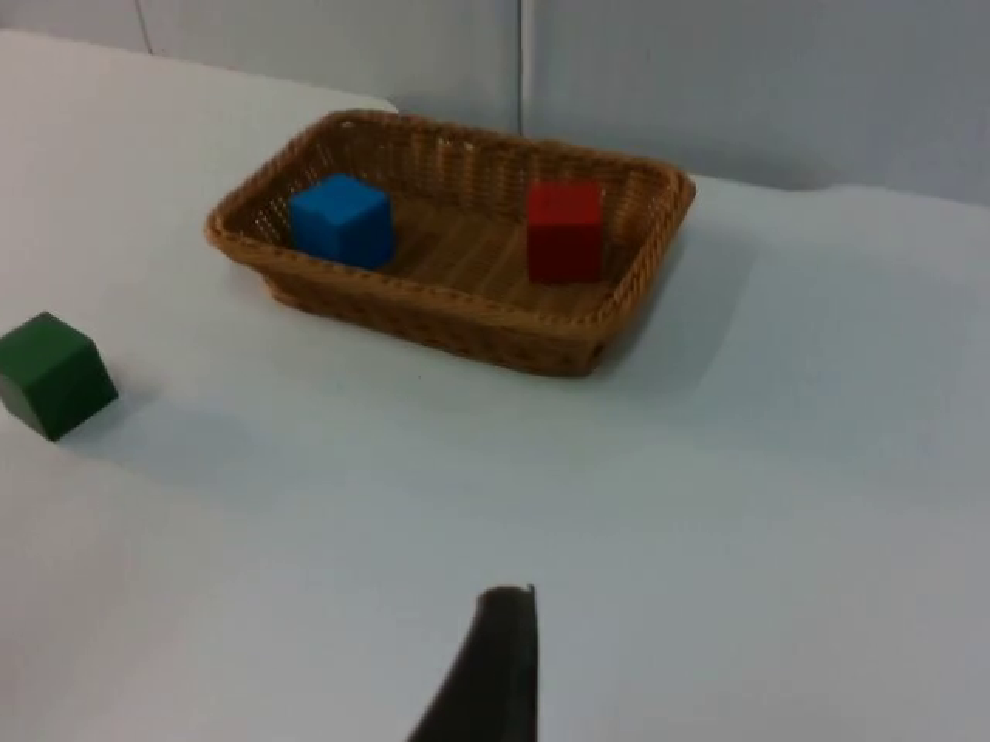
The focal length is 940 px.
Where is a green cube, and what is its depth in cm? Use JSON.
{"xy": [56, 385], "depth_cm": 55.3}
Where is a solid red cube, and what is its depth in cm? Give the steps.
Position in the image: (565, 248)
Edge pixels: (565, 183), (565, 282)
Size in pixels = 282 - 183 = 99 px
True size: about 6.6 cm
Depth = focal length * true size / size in pixels = 940 * 6.6 / 99 = 62.7 cm
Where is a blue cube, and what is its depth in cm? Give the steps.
Position in the image: (342, 217)
Edge pixels: (291, 221), (392, 221)
Size in pixels = 392 - 291 = 101 px
True size: about 6.8 cm
Depth = focal length * true size / size in pixels = 940 * 6.8 / 101 = 63.3 cm
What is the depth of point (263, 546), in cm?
50.7
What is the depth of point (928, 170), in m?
0.71
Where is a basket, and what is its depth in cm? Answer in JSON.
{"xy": [441, 181], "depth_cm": 71.5}
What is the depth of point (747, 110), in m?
0.74
